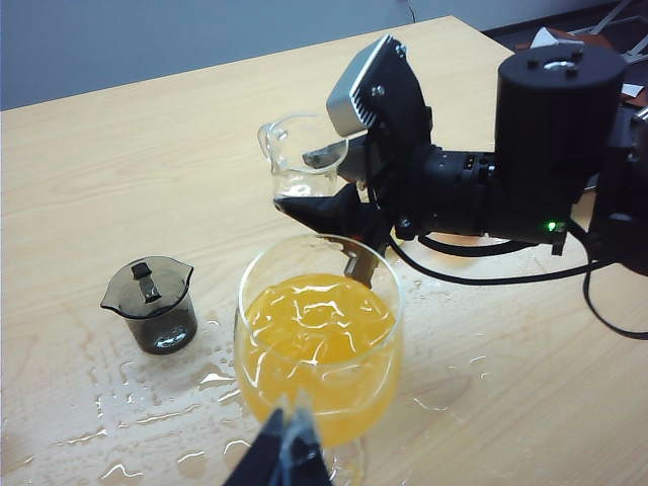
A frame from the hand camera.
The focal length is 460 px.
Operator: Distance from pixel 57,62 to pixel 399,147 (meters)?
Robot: Around 1.693 m.
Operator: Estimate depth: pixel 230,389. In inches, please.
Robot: Around 14.2 in.
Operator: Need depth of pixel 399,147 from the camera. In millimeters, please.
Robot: Around 278 mm.
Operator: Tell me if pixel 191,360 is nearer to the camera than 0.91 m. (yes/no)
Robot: Yes.
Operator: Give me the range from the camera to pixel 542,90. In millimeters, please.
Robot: Around 220 mm.
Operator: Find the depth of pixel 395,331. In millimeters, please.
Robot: Around 205 mm.
